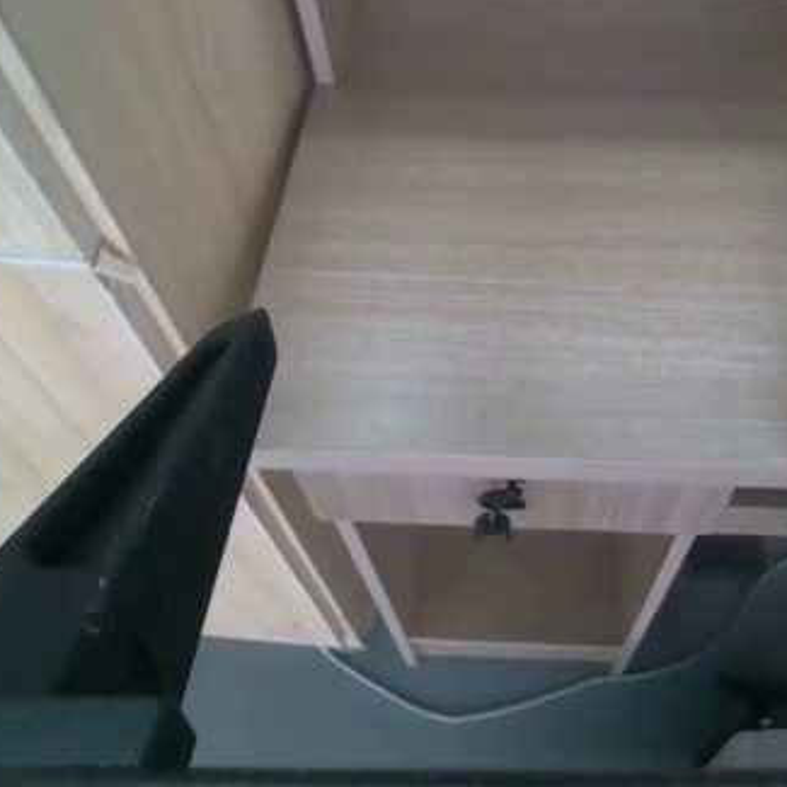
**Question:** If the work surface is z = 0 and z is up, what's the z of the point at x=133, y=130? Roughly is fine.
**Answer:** Roughly 13cm

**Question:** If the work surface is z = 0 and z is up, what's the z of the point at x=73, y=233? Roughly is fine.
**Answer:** Roughly 12cm

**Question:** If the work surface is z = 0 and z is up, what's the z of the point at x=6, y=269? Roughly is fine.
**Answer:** Roughly 10cm

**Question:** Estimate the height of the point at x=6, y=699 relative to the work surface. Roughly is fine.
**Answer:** Roughly 34cm

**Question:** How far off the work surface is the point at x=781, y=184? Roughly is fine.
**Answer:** Roughly 0cm

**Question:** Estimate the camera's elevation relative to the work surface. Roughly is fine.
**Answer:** Roughly 41cm

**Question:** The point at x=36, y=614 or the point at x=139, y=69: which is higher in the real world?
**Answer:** The point at x=36, y=614

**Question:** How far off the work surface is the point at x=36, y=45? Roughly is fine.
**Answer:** Roughly 21cm

